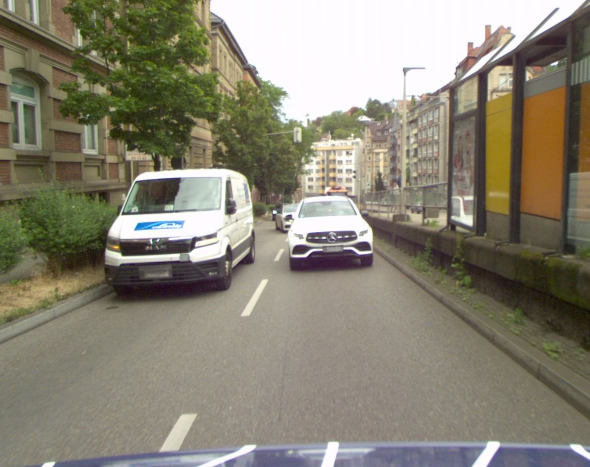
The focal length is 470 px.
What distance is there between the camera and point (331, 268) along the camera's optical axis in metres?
11.3

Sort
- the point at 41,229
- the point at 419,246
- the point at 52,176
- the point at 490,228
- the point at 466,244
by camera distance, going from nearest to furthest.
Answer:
1. the point at 490,228
2. the point at 466,244
3. the point at 41,229
4. the point at 419,246
5. the point at 52,176

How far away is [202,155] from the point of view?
32.7 metres

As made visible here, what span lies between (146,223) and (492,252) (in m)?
5.67

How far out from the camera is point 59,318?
7.30 m

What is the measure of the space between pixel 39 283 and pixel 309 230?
5.15 meters

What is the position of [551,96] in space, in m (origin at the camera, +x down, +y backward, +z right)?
(-1.42, -4.61, 2.70)

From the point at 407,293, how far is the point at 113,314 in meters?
4.81

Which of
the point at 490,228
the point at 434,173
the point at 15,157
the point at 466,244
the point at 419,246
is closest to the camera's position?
the point at 490,228

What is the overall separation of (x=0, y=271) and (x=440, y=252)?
6.59 meters

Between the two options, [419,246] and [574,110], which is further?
[419,246]

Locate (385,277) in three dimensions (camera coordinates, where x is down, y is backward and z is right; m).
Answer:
(0.88, -9.72, 1.95)

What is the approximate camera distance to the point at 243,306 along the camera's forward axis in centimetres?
782

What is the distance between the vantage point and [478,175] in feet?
21.9

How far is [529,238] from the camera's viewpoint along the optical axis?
525 centimetres

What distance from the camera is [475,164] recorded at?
6670 mm

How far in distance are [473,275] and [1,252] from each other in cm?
630

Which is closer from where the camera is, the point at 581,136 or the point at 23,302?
the point at 581,136

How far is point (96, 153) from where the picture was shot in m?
17.9

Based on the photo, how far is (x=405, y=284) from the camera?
28.8 feet

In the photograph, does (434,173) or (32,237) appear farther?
(434,173)

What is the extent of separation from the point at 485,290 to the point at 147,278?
511 centimetres

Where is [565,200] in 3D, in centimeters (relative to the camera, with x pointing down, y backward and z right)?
(-31, -426, 259)
